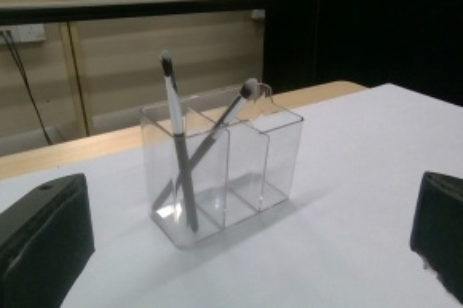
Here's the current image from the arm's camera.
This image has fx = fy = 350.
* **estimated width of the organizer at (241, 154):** 0.13 m
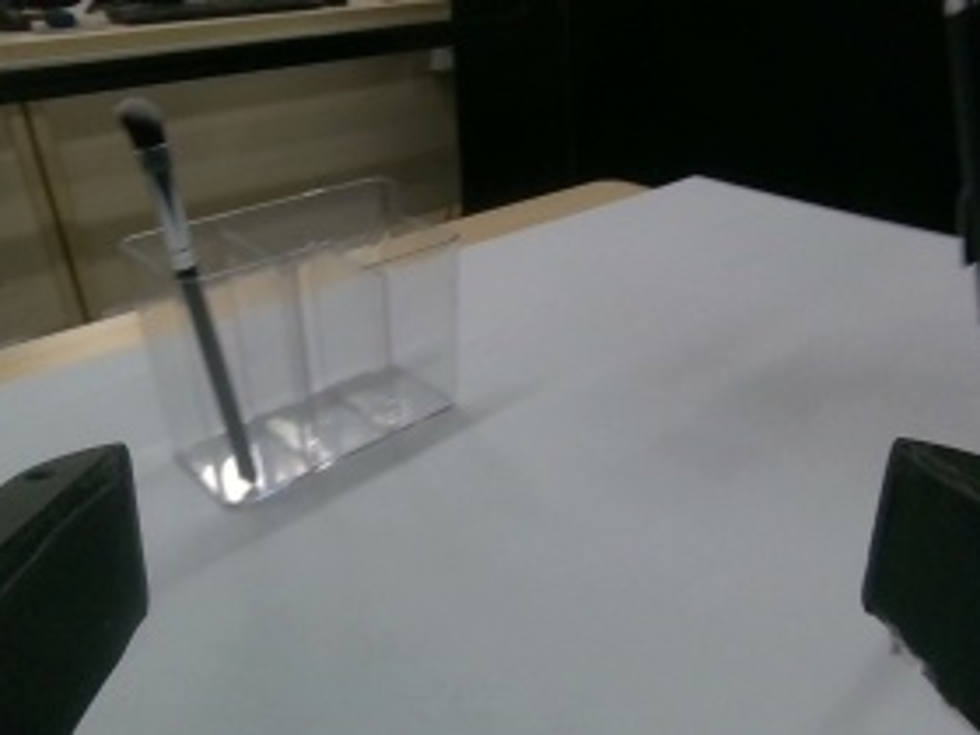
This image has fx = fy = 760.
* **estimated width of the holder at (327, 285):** 0.13 m
